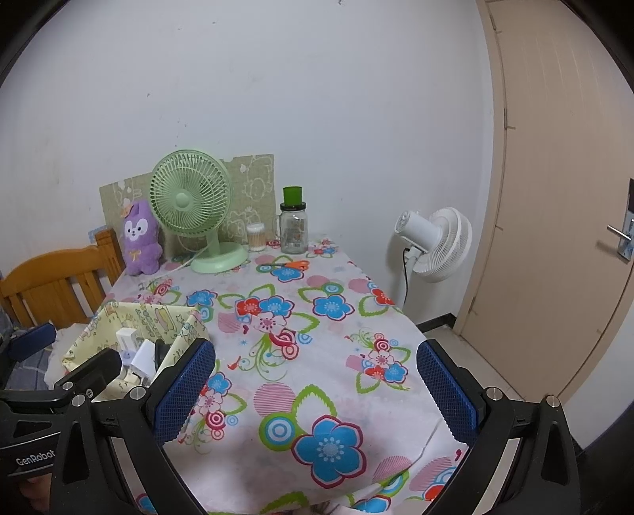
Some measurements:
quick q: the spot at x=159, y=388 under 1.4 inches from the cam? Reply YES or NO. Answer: NO
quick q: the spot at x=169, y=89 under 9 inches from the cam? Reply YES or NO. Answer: NO
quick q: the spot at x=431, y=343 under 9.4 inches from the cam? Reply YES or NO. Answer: YES
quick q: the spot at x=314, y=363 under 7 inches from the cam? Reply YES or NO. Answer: NO
